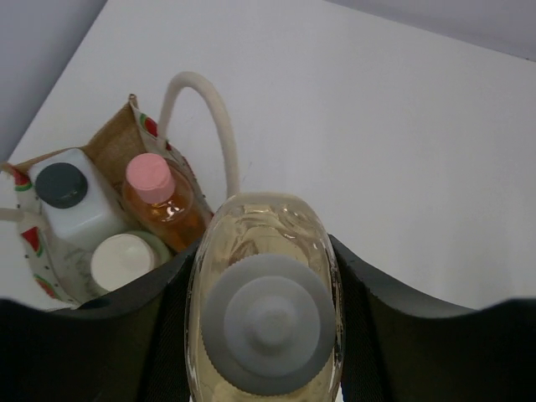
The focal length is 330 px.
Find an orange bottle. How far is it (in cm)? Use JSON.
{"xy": [157, 193], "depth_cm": 25.1}
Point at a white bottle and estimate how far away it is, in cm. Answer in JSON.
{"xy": [82, 208], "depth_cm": 26.3}
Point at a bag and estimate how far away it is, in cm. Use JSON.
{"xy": [59, 264], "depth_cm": 26.5}
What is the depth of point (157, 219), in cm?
27.3
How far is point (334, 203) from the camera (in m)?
0.477
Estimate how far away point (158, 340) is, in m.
0.078
